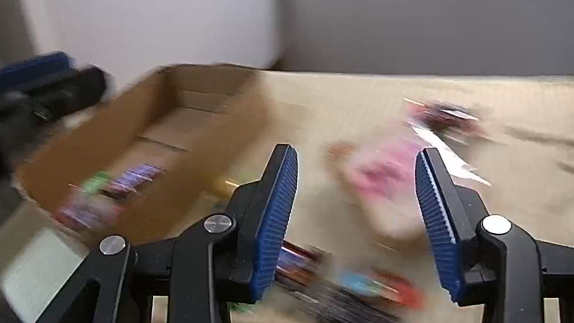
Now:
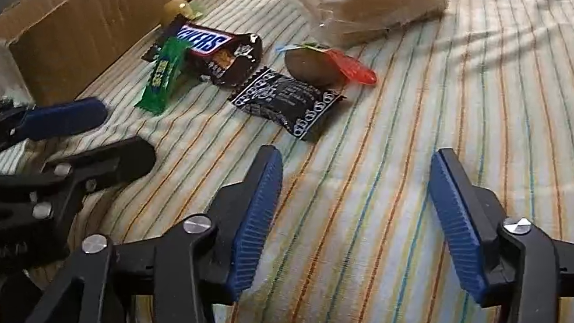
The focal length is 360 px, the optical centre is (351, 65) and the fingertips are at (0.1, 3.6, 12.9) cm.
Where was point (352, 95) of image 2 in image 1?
[408, 317]
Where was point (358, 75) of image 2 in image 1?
[413, 301]
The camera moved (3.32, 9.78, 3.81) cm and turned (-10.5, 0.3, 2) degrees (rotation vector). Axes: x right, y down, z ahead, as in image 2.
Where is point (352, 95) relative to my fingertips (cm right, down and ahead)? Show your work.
Match in image 1: (408, 317)
Lens distortion: too large to triangulate
Depth: about 15.9 cm
Right of the camera = (x - centre x) * depth / focal length = (352 - 351) * 15.9 / 360 = 0.0 cm
Down from the camera = (y - centre y) * depth / focal length = (95 - 65) * 15.9 / 360 = 1.3 cm
From the fingertips = (right, down, depth) - fingertips = (0.0, 1.3, 15.9) - (0.1, 3.6, 12.9) = (-0.1, -2.3, 3.0) cm
Between the fingers? no
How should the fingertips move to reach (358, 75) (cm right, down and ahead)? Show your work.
Match in image 1: (413, 301)
Lens distortion: too large to triangulate
Depth: about 15.9 cm
Right of the camera = (x - centre x) * depth / focal length = (358 - 351) * 15.9 / 360 = 0.3 cm
Down from the camera = (y - centre y) * depth / focal length = (75 - 65) * 15.9 / 360 = 0.4 cm
From the fingertips = (right, down, depth) - fingertips = (0.3, 0.4, 15.9) - (0.1, 3.6, 12.9) = (0.2, -3.2, 3.0) cm
Between the fingers? no
